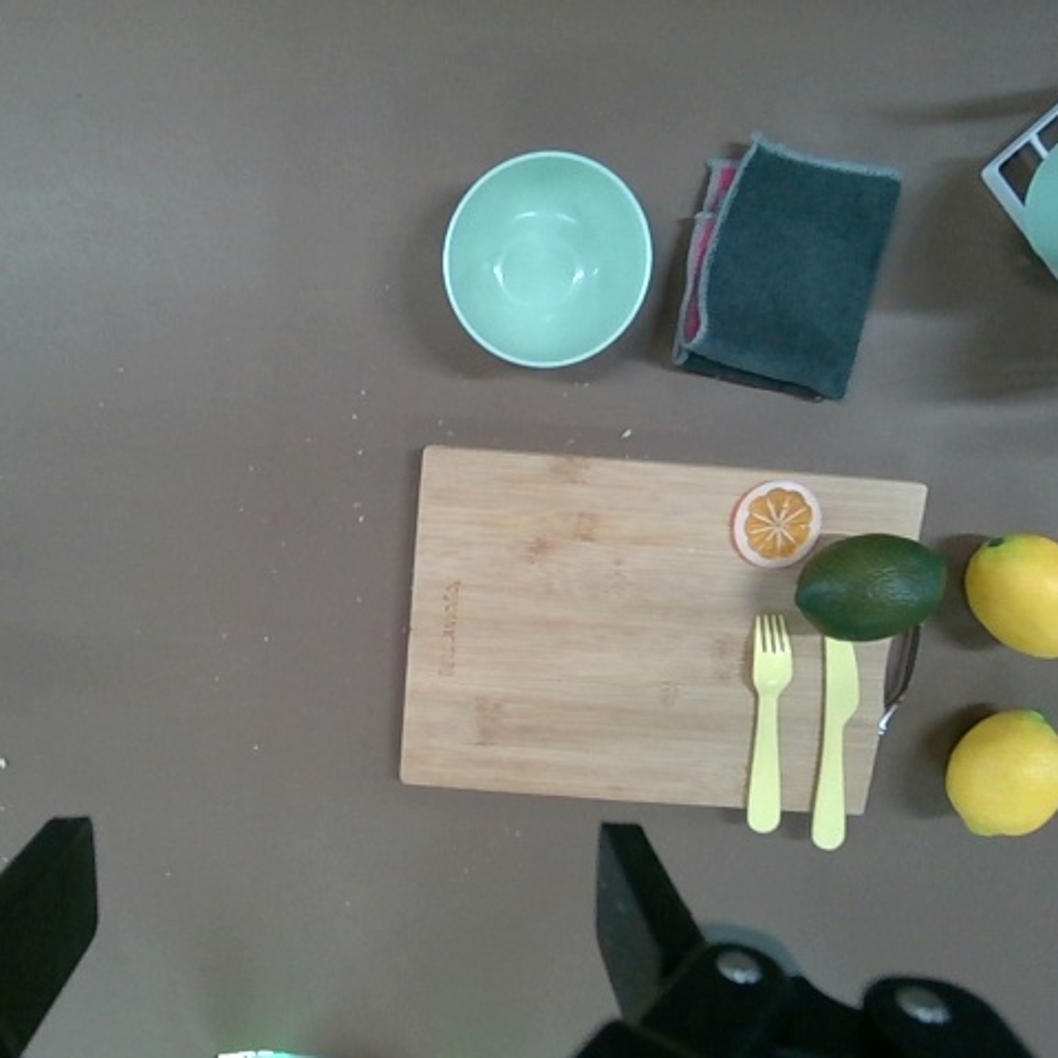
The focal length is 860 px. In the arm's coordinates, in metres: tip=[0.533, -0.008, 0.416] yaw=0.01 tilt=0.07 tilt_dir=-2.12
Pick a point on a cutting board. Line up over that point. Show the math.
Cutting board: at (585, 594)
Going straight down, the gripper lands at: (412, 511)
Gap right in the picture ≈ 0.114 m
Gap up in the picture ≈ -0.055 m
Picture right, in the arm's axes = (cos(yaw), sin(yaw)) = (cos(0.01), sin(0.01)) = (1.000, 0.010)
Picture up, in the arm's axes = (-sin(yaw), cos(yaw)) = (-0.010, 1.000)
Move = gap right × picture right + gap up × picture up = 0.114 × (1.000, 0.010) + (-0.055) × (-0.010, 1.000) = (0.115, -0.054) m
Target = tip + move = (0.533, -0.008) + (0.115, -0.054) = (0.648, -0.062) m
Distance to move = √(0.115² + (-0.054)²) = 0.127 m
Lined up before moving (within 0.02 m)? 0.127 ≥ 0.02, so no
